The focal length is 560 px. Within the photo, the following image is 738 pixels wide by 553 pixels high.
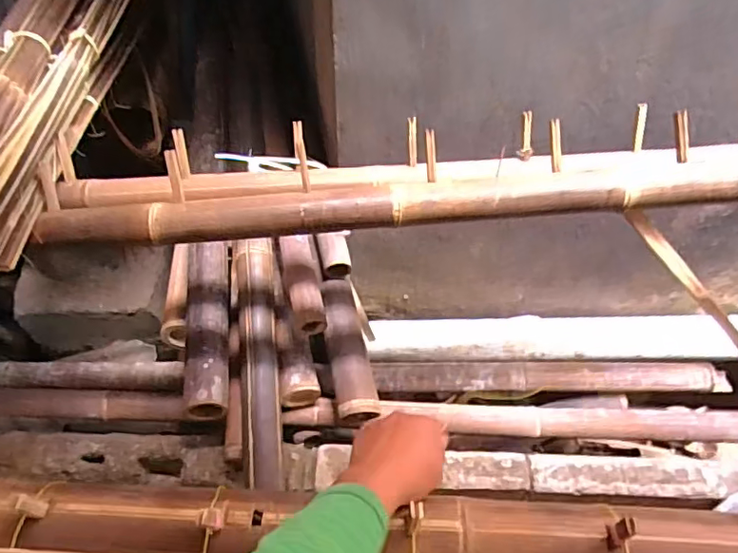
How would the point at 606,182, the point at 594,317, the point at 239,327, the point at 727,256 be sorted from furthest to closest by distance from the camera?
the point at 594,317, the point at 727,256, the point at 239,327, the point at 606,182

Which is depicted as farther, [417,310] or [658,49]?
[417,310]

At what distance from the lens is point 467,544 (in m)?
0.534

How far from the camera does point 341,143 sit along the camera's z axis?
106.5 cm

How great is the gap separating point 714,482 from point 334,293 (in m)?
0.826

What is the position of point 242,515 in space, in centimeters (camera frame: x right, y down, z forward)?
(-12.4, 23.3, 54.6)

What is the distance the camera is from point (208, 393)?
1052 millimetres

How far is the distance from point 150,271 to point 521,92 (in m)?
1.389

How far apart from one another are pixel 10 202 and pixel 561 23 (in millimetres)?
839

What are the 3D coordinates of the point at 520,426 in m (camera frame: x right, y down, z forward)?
(0.320, 0.317, 1.210)

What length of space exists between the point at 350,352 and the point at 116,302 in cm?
106.4

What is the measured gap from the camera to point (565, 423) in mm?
1232

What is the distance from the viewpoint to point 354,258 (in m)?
1.416

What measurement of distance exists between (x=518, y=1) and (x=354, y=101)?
305mm

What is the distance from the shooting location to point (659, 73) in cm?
93.9

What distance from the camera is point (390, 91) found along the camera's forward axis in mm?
987

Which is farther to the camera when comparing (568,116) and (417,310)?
(417,310)

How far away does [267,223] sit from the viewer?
0.819m

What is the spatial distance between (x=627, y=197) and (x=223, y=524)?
66.7 centimetres

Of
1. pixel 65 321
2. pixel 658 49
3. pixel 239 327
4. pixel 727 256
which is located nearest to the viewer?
pixel 658 49

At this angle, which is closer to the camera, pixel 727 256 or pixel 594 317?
pixel 727 256

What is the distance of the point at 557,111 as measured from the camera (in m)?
0.998

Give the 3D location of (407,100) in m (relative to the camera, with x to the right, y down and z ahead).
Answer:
(0.068, -0.314, 1.002)
